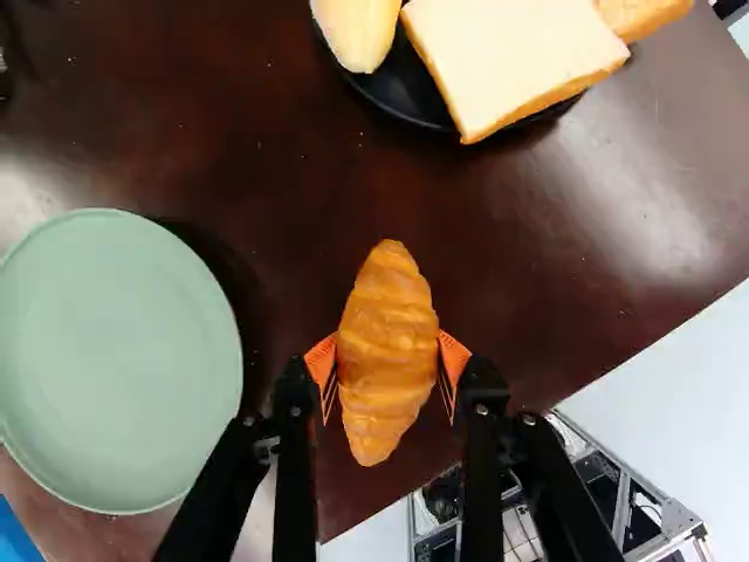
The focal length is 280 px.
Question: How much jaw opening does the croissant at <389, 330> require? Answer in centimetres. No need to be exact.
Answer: Something like 6cm.

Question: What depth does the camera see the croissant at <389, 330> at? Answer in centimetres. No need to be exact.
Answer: Approximately 15cm.

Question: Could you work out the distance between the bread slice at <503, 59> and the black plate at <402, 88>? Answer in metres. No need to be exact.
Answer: Best guess: 0.07m.

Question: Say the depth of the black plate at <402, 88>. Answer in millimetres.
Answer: The camera is 215mm from the black plate at <402, 88>.

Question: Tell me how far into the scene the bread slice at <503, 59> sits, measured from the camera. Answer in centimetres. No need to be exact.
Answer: Its depth is about 18cm.

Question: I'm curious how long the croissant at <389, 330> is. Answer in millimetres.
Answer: close to 136mm

